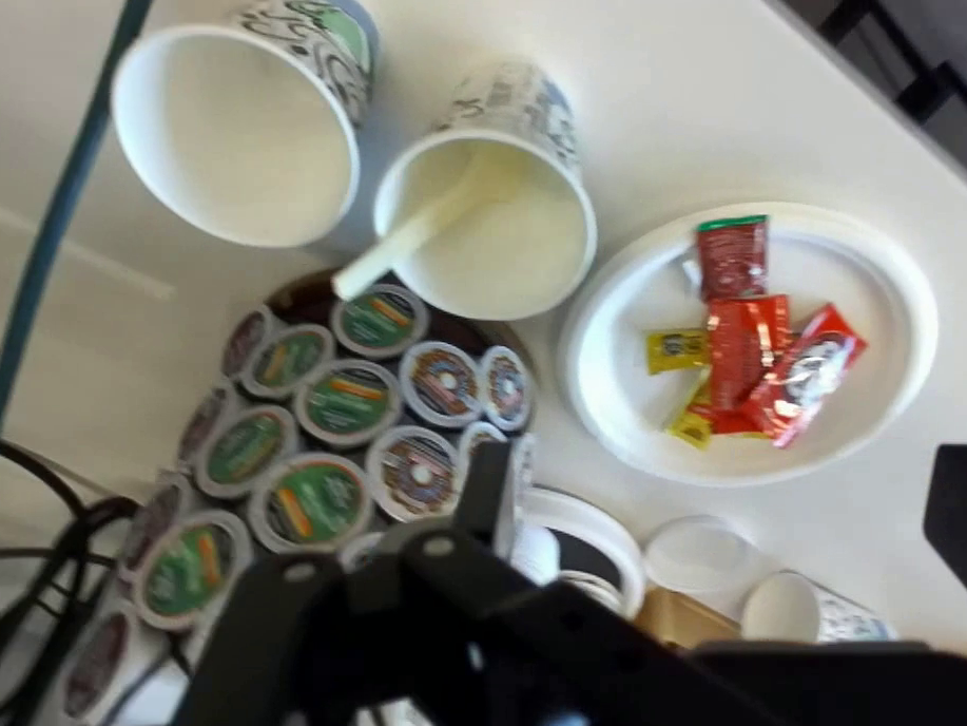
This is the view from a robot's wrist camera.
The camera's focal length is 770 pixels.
**Question:** Width of the plate at x=835, y=262 greater than 100 mm?
**Answer:** yep

**Question:** Tell me the distance between the camera and the plastic spoon at x=488, y=183. Use millimetres. Leave out the unit.
**Answer:** 364

